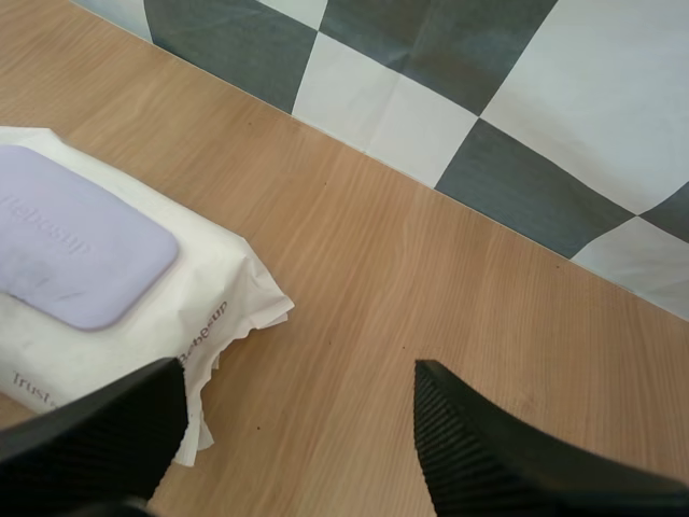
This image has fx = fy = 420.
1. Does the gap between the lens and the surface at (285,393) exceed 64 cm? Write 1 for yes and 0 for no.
0
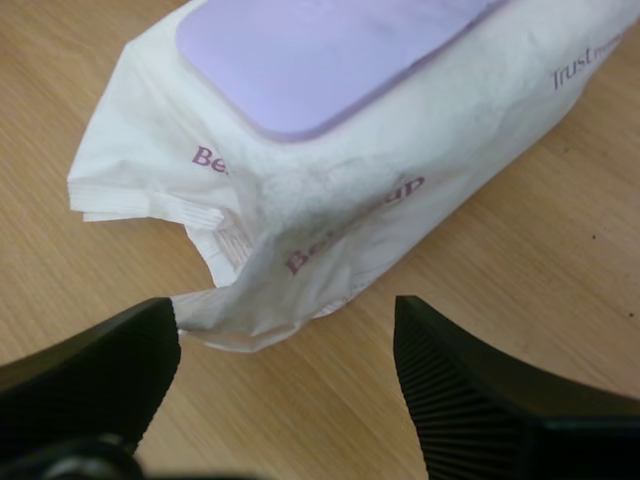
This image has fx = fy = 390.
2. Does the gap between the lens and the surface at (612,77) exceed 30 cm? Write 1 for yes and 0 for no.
0
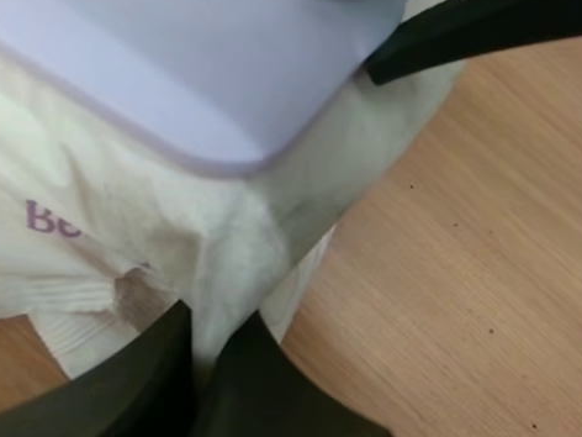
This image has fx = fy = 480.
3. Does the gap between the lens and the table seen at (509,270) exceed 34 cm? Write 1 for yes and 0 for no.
0
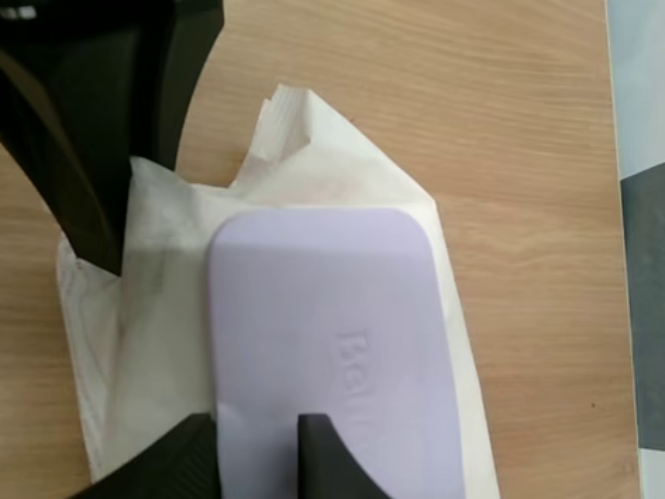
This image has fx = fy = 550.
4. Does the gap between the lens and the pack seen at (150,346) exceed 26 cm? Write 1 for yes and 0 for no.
0
